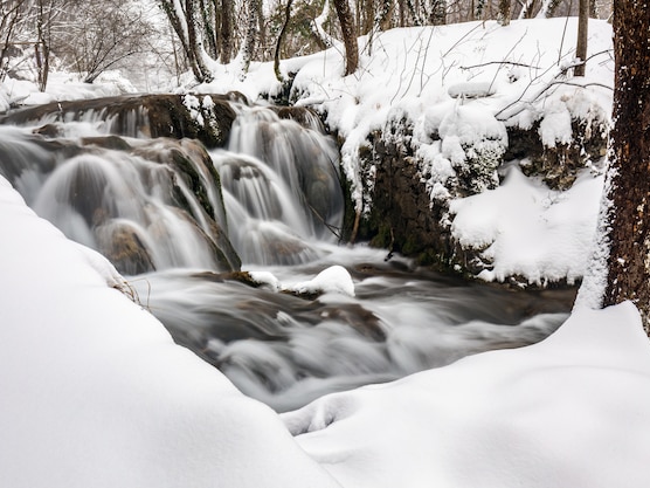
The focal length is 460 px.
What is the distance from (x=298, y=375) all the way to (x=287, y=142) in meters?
4.36

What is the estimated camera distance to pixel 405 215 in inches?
216

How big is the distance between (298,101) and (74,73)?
54.7ft

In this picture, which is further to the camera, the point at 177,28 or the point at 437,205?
the point at 177,28

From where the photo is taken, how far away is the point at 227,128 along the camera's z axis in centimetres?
688

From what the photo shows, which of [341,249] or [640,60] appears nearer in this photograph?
[640,60]

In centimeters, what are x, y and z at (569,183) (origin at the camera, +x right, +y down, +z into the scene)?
(249, -62, 474)

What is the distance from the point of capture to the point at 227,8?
10457 millimetres

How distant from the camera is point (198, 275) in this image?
417 cm

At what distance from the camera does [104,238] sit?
4143 millimetres

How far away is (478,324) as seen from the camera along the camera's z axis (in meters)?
4.00

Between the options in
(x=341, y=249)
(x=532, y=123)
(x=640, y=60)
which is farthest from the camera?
(x=341, y=249)

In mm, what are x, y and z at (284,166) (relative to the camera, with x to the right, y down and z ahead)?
(-586, -1116, 6677)

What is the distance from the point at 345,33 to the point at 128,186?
4962mm

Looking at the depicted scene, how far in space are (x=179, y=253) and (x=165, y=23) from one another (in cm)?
2471

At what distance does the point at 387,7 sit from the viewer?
10090 millimetres

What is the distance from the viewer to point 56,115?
668 cm

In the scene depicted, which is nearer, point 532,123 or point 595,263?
point 595,263

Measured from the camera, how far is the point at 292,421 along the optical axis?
1.84m

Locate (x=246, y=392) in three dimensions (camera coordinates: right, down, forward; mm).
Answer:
(-485, 911, 2826)

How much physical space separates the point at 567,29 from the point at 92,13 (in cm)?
1348

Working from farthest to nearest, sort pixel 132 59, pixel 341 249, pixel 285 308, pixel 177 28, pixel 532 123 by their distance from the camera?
pixel 132 59 > pixel 177 28 > pixel 341 249 > pixel 532 123 > pixel 285 308

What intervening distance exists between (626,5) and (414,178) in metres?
3.24
